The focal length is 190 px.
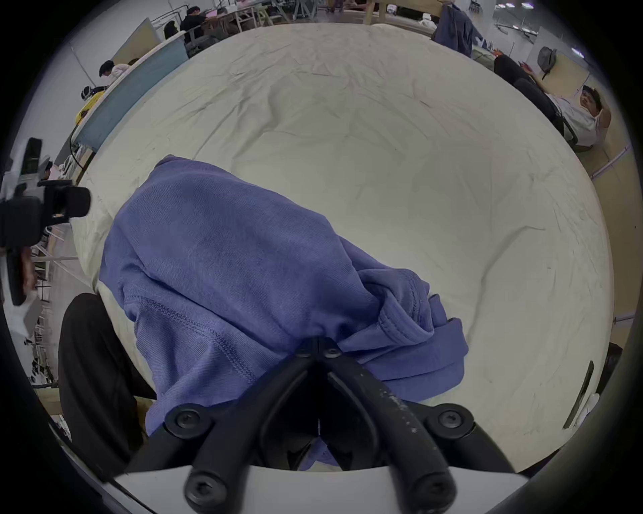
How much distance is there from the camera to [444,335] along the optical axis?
9.4cm

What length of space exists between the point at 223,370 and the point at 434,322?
133mm

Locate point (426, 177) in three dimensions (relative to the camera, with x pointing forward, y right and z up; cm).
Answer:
(13.9, 9.1, 6.9)

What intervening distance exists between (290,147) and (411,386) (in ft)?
0.69

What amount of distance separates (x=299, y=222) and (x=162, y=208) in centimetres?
8.7

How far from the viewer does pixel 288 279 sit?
100 mm

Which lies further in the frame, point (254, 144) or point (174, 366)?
point (254, 144)

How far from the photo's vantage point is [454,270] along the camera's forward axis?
120mm

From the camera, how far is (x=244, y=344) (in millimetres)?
96

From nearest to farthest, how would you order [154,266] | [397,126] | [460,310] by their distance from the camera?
[154,266]
[460,310]
[397,126]

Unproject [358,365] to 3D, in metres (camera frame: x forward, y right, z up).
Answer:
(0.074, 0.016, -0.047)

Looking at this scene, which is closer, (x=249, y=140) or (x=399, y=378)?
(x=399, y=378)

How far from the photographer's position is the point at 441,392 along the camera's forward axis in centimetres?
8.8

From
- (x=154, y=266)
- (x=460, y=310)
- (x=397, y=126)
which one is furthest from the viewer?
(x=397, y=126)

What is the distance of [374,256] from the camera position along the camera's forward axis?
0.13 metres

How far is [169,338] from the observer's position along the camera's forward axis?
91 mm

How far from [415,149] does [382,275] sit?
5.33 inches

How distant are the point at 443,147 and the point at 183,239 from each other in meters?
0.24

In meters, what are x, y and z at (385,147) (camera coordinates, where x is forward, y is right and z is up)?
(0.149, 0.058, 0.101)

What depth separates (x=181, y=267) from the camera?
0.09 metres

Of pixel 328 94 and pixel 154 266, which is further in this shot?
pixel 328 94

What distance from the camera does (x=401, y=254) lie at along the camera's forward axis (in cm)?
12.5

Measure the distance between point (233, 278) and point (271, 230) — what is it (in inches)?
1.35
